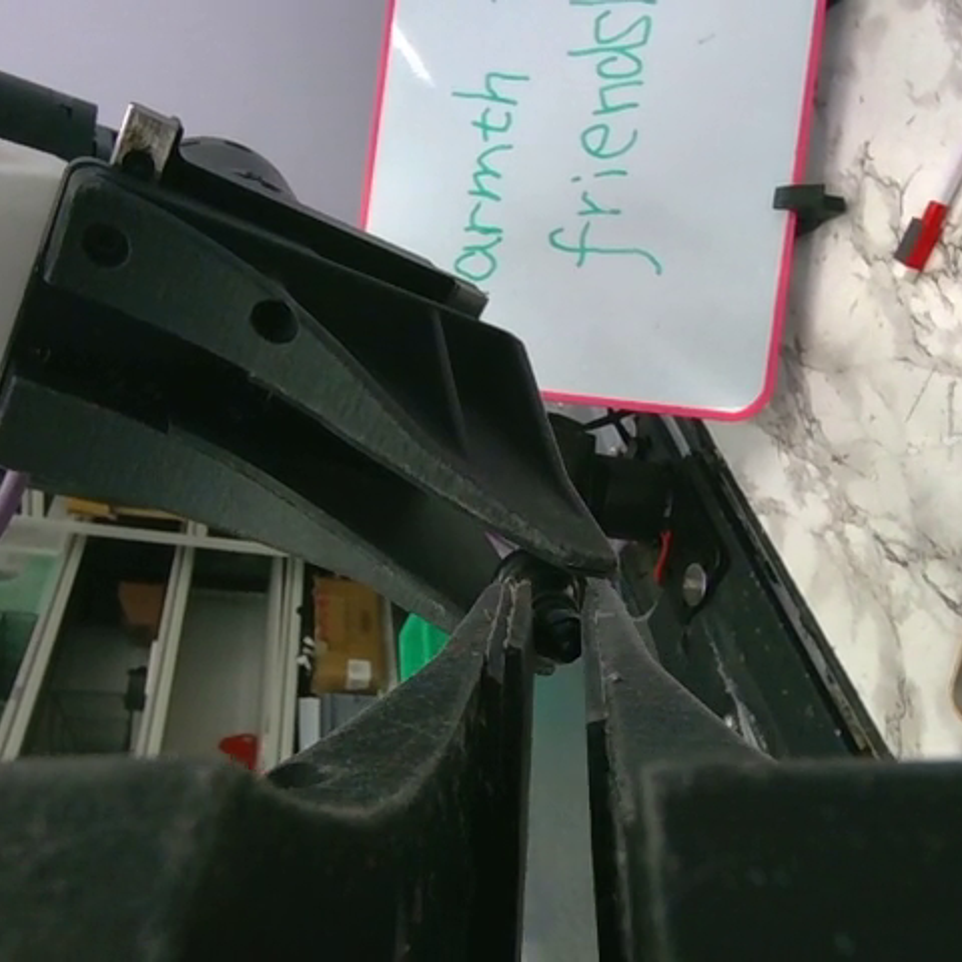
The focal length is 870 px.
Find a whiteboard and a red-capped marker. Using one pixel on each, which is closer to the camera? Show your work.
Whiteboard: at (598, 181), depth ≈ 56.3 cm
Red-capped marker: at (932, 225), depth ≈ 43.8 cm
Comparison: 43.8 < 56.3
Answer: red-capped marker
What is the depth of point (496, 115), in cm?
58.2
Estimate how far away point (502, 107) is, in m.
0.580
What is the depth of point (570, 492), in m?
0.186
